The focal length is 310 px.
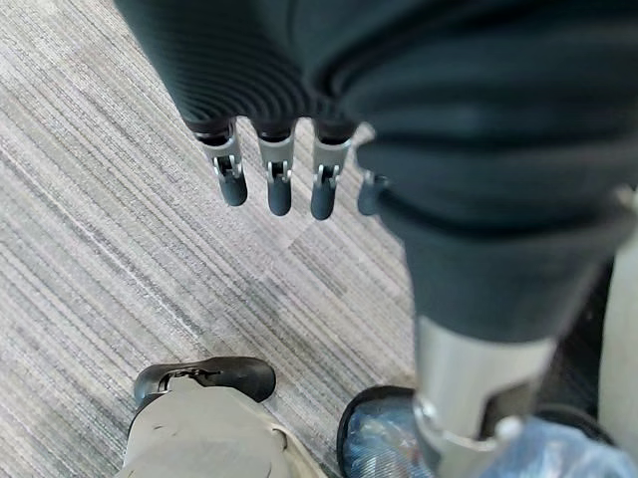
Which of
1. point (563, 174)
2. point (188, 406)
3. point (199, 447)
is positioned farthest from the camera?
point (188, 406)

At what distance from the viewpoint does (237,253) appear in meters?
0.47

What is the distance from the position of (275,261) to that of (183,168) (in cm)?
19.6

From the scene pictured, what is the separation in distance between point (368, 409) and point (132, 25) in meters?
0.47

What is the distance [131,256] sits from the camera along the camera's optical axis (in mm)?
437

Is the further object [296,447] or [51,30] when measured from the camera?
[51,30]

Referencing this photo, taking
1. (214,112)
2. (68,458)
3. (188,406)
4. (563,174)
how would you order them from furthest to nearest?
1. (68,458)
2. (188,406)
3. (214,112)
4. (563,174)

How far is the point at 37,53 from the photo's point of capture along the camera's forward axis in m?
0.45

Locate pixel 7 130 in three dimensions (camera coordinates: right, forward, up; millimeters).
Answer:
(-439, 425, 175)

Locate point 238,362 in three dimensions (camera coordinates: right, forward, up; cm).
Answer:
(-11.9, 42.5, -14.4)

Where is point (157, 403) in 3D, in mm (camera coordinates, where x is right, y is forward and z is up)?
(-139, 258, -121)

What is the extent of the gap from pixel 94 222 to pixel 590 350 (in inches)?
32.09

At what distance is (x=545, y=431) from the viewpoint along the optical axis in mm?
228

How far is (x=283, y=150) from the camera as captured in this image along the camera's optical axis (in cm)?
14.8

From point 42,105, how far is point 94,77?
0.268 feet

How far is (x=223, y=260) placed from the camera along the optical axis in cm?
46.4

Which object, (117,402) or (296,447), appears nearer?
(296,447)

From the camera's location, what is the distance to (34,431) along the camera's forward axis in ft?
1.24

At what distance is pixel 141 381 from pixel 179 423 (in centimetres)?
23.8

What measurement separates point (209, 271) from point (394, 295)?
0.29 m

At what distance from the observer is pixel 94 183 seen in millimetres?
441

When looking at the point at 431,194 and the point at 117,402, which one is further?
the point at 117,402

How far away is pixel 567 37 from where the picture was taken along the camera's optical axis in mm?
42
